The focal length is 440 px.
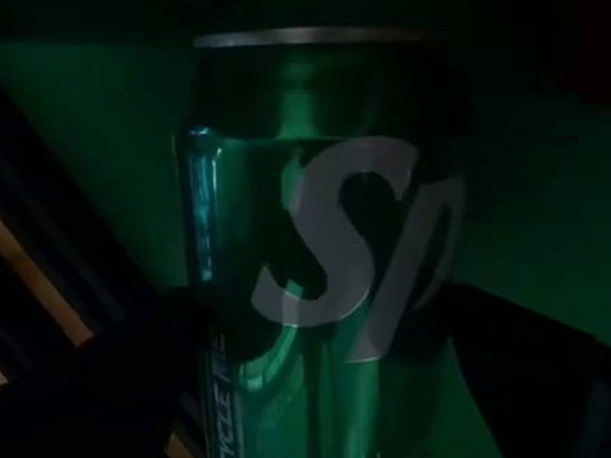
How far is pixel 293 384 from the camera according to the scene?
0.300 ft

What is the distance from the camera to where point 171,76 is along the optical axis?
0.432 feet

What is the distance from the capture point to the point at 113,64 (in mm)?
133

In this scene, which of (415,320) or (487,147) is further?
(487,147)

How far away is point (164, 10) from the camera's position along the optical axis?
0.409 feet

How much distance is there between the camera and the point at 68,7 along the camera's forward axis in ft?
0.42

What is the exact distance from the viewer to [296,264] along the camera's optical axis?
8.4 cm

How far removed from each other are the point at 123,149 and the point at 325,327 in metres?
0.10

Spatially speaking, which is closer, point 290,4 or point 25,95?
point 290,4

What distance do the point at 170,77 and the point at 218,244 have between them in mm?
71

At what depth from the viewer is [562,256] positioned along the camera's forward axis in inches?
5.28

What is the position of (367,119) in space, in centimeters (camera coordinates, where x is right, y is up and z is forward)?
(1.1, 2.0, 8.0)

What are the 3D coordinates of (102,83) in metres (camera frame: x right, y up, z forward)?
(-0.065, 0.046, 0.136)

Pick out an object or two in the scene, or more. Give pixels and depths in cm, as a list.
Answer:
- green soda can (314, 241): 8.3 cm

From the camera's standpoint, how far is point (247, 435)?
0.10m

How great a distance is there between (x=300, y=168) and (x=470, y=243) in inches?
3.09

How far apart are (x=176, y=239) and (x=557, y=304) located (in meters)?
0.13

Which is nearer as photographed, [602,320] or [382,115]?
[382,115]
